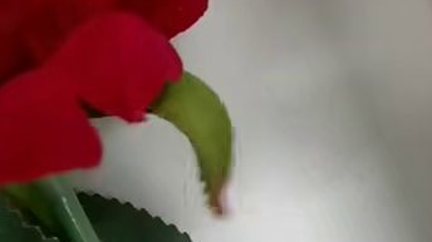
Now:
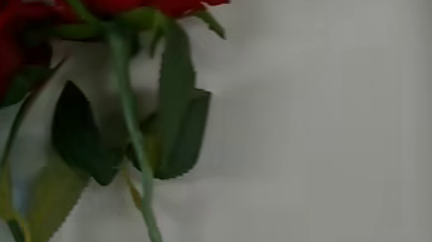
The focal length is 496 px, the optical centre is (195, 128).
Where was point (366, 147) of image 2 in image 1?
[149, 188]
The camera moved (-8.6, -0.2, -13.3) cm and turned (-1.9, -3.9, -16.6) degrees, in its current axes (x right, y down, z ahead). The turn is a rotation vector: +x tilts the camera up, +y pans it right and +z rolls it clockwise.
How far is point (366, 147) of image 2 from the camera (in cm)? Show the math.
In image 1: (149, 188)
Lens distortion: small
Corrected for the turn = (149, 188) rotated by (1.9, 3.9, 16.6) degrees = (170, 161)
Disparity in x = 170 - 366 = -196 px
Pixels from centre = 170 - 195 = -25 px
Depth = (focal length * move right - pixels from centre * move ahead) / disparity = (496 * (-8.6) - (-25) * (-13.3)) / (-196) = (-4265.6 - 332.5) / (-196) = -4598.1 / (-196) = 23.5 cm
